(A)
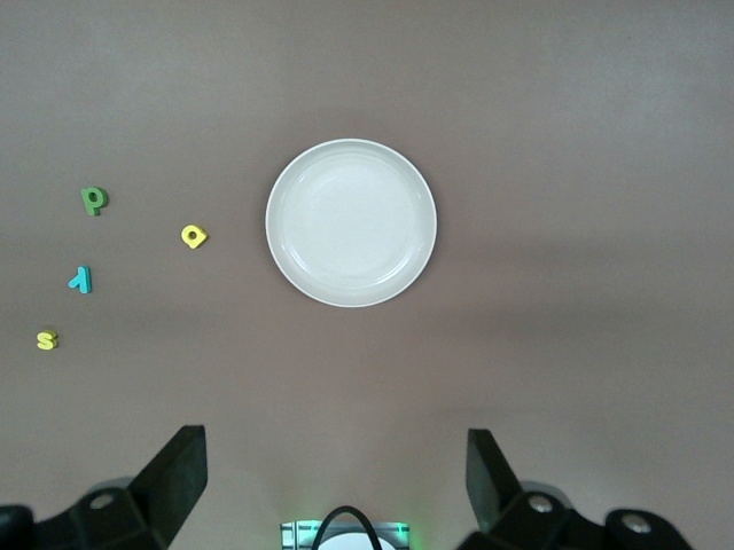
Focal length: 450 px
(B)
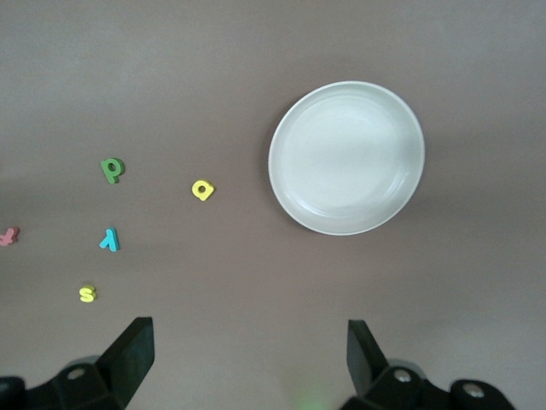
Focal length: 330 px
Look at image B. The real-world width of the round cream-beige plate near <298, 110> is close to twenty centimetres.
